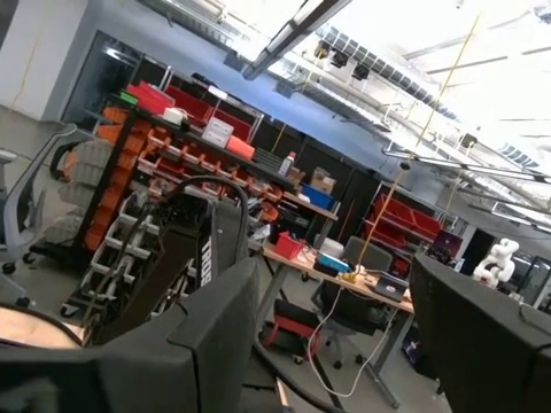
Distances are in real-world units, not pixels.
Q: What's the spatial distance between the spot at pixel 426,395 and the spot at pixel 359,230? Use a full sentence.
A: The real-world distance between the spot at pixel 426,395 and the spot at pixel 359,230 is approximately 2.41 m.
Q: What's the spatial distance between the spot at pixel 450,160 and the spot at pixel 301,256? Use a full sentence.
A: The real-world distance between the spot at pixel 450,160 and the spot at pixel 301,256 is approximately 3.57 m.
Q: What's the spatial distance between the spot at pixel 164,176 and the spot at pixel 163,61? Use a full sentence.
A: The real-world distance between the spot at pixel 164,176 and the spot at pixel 163,61 is approximately 3.49 m.
